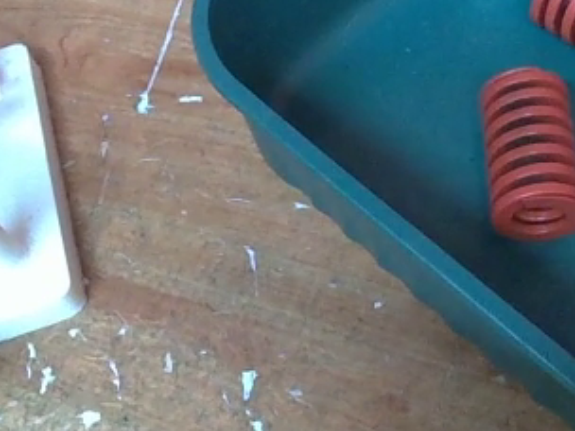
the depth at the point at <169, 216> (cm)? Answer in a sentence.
The distance from the camera to the point at <169, 216> is 26.9 cm.
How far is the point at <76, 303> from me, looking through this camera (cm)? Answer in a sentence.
From the lens, the point at <76, 303> is about 25.1 cm away.
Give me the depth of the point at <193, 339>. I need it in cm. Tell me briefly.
The point at <193, 339> is at a depth of 24.5 cm.
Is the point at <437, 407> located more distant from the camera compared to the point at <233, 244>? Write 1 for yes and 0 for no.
0
